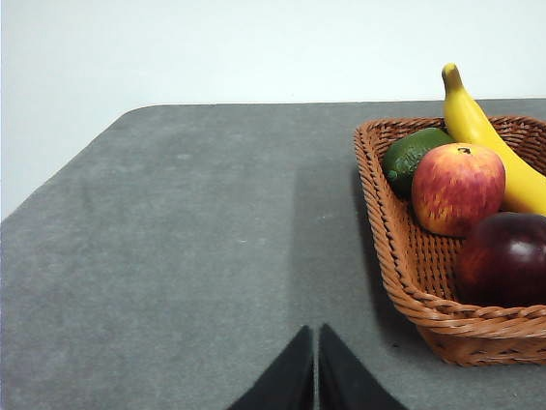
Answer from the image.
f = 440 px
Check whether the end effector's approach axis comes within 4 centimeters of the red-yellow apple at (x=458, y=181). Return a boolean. false
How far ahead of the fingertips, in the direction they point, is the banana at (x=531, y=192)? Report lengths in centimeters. 22.6 centimeters.
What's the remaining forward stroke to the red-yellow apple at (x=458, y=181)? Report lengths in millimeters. 207 millimeters.
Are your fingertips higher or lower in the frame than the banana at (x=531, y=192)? Lower.
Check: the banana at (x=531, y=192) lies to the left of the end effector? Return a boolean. false
